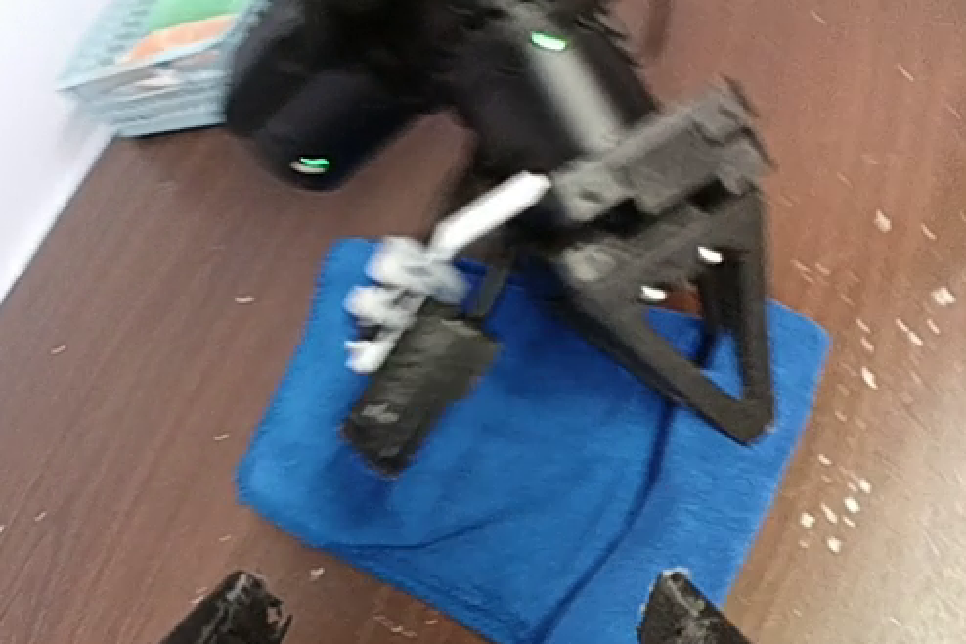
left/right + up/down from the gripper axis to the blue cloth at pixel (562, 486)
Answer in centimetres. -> Right: 3.8 centimetres, then down: 7.4 centimetres
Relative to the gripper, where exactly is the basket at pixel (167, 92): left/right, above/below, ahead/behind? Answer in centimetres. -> Left: 19.9 centimetres, then up: 2.7 centimetres, then forward: 36.7 centimetres
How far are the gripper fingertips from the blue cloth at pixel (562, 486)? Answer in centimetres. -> 13.6 centimetres
